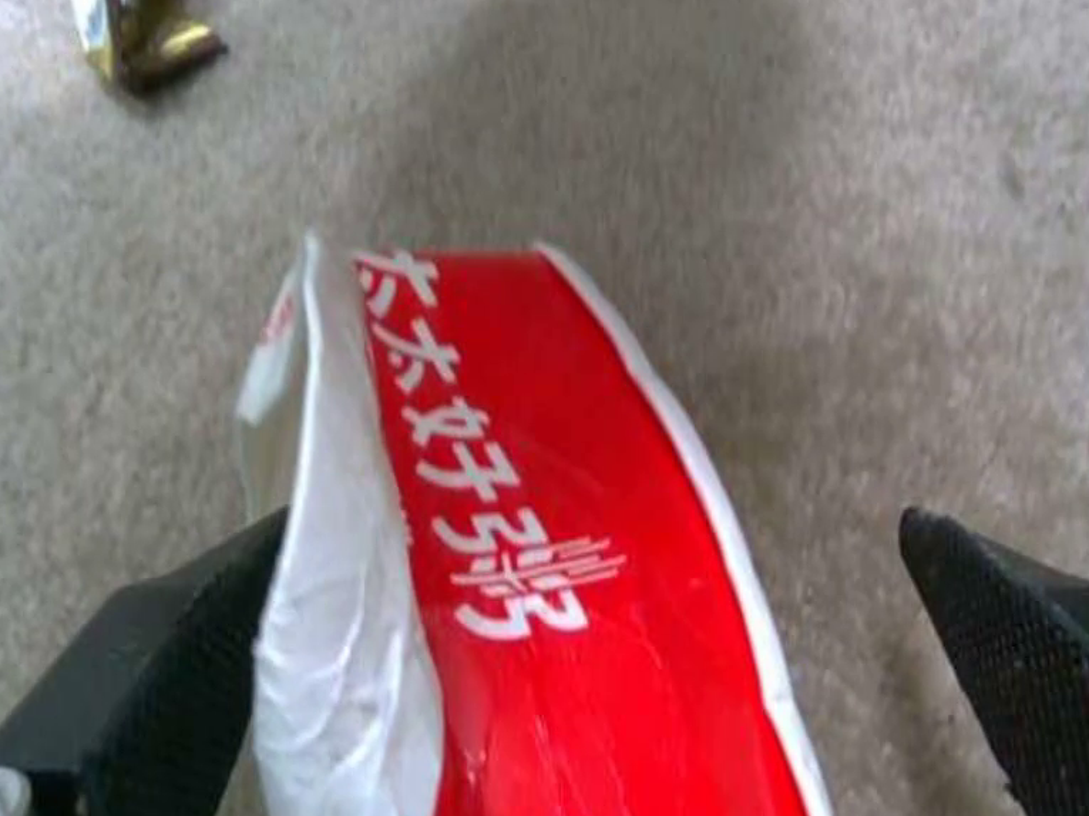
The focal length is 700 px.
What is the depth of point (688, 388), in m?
0.169
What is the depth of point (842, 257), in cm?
17.8
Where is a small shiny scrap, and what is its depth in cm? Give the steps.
Pixel: (145, 36)
Edge pixels: (80, 41), (222, 41)
Size in the image = 222 − 80 = 142 px
Real size ≈ 5.2 cm
Distance = focal length × real size / size in the image = 700 × 5.2 / 142 = 25.6 cm
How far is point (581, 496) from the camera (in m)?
0.123
